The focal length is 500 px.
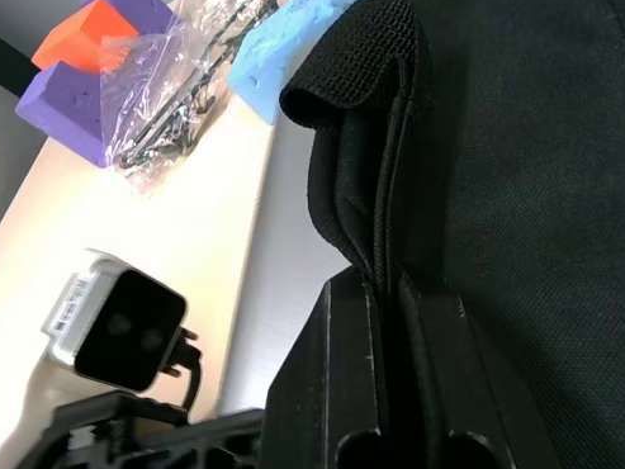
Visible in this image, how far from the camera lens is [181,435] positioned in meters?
0.14

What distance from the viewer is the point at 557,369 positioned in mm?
84

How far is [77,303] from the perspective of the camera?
16.6 centimetres

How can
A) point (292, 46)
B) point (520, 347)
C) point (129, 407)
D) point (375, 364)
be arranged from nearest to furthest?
1. point (375, 364)
2. point (520, 347)
3. point (129, 407)
4. point (292, 46)

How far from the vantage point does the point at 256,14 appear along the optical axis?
0.43 metres

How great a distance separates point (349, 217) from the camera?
0.317 feet

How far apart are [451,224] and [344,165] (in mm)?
28

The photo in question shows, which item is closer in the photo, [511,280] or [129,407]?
[511,280]

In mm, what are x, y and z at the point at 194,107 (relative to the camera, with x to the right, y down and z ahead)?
(-97, -106, 416)

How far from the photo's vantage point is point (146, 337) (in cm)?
17.7

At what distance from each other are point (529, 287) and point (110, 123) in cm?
43.9

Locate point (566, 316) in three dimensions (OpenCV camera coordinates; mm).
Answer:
(46, 15, 88)

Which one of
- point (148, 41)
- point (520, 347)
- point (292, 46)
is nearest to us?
point (520, 347)

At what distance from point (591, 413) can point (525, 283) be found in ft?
0.09

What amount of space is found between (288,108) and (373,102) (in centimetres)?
1.9

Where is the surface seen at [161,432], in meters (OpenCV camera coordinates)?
(-0.045, 0.059, 0.149)

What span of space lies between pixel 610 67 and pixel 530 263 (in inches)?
2.19

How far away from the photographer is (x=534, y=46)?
0.12m

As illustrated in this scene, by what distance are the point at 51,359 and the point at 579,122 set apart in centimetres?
16.5

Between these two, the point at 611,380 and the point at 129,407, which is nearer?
the point at 611,380

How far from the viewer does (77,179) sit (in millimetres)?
547

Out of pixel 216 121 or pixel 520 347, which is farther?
pixel 216 121

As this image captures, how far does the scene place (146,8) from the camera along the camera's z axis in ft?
1.64
